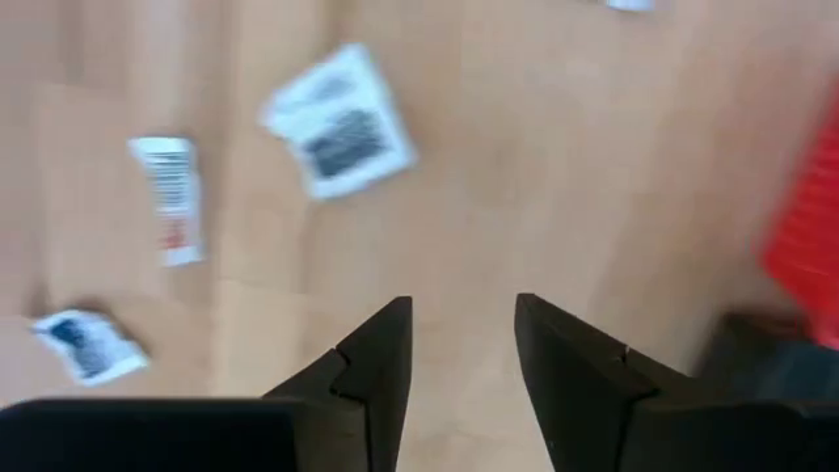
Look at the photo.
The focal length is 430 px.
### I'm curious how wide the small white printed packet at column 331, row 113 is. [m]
Maybe 0.052 meters.

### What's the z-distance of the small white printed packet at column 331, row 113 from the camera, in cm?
18.3 centimeters.

